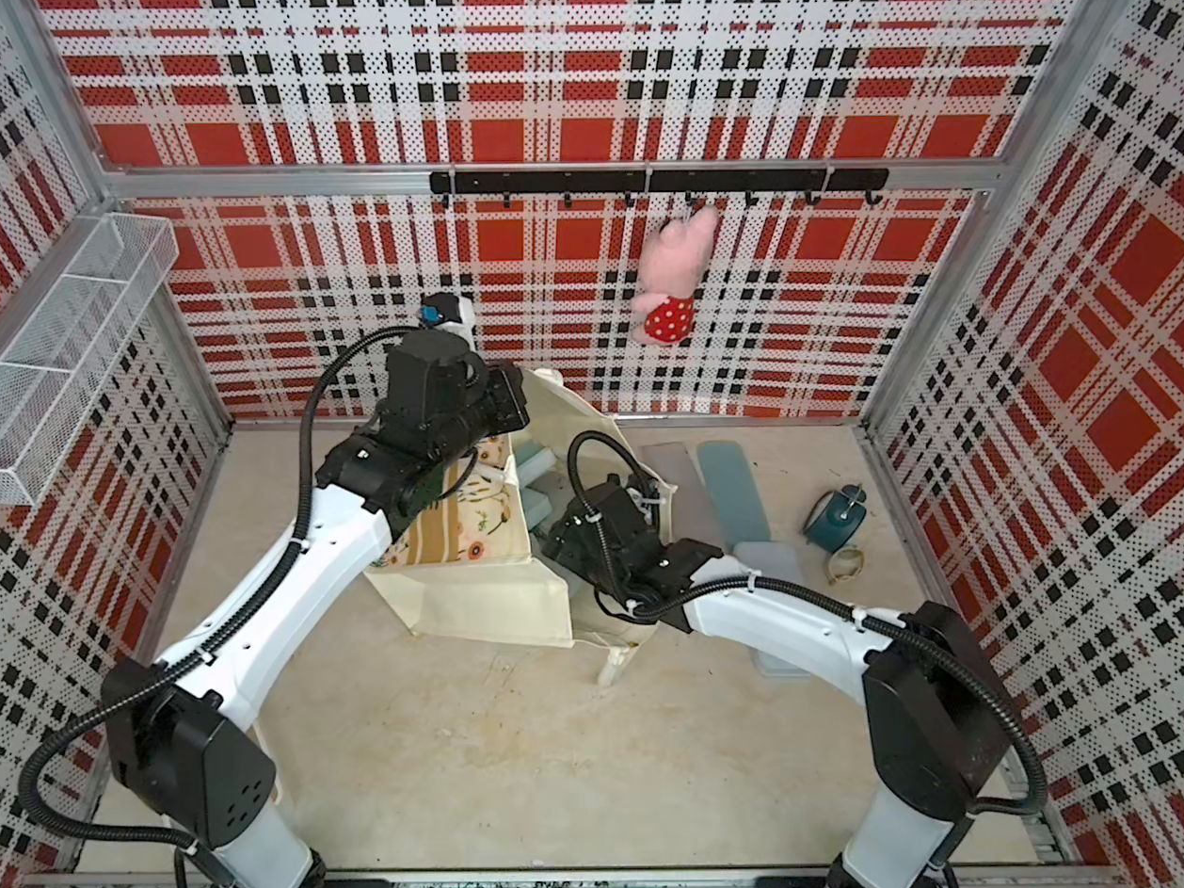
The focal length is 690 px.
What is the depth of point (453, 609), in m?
0.907
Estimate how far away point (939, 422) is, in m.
1.091
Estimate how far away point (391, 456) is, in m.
0.572
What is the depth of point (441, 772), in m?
0.854
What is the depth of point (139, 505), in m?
1.030
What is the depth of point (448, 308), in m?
0.663
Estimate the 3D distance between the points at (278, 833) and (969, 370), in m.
1.080
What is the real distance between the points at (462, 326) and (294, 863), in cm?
52.3
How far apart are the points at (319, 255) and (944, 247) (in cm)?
92.5
